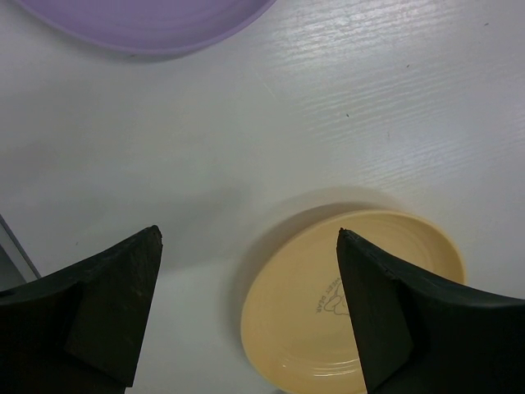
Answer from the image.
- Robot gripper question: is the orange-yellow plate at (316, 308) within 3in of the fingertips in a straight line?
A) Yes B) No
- B) No
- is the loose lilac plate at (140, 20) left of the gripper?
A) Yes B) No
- A) Yes
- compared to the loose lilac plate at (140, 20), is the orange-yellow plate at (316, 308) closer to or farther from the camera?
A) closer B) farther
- B) farther
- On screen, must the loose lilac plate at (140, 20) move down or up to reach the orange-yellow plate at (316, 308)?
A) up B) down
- B) down
